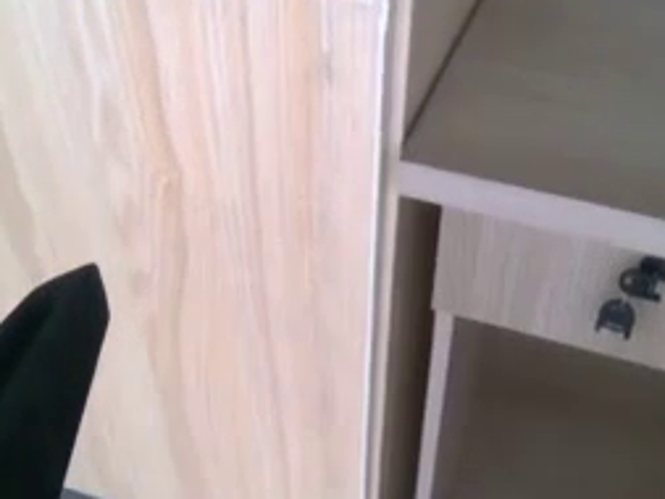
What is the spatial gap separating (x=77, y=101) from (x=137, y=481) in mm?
504

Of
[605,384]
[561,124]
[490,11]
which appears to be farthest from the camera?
[605,384]

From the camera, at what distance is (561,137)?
0.56 meters

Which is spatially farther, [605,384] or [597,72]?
[605,384]

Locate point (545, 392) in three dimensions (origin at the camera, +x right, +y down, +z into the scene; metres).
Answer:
(0.267, 0.181, 1.054)

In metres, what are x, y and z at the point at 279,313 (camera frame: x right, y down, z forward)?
(-0.039, 0.053, 0.672)

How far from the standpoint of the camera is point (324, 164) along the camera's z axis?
1.840 feet

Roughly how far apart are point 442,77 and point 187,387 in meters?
0.37

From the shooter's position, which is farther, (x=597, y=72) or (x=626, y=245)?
(x=597, y=72)

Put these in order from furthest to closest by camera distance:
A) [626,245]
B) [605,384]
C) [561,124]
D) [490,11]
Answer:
[605,384], [490,11], [561,124], [626,245]

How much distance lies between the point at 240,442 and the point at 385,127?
1.324 feet

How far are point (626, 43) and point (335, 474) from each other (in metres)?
0.45

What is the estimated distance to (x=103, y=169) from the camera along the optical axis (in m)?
0.64

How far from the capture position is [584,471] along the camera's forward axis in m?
0.98

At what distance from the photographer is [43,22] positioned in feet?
1.87

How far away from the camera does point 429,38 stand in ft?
1.81

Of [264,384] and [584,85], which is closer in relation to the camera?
[584,85]

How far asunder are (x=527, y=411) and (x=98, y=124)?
2.132ft

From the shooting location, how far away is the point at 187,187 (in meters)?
0.62

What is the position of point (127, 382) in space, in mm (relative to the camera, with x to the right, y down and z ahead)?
(-192, 129, 819)

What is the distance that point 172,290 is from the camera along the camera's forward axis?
0.70 metres

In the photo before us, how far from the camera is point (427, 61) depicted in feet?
1.84

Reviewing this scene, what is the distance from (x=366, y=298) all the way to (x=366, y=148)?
0.428 feet
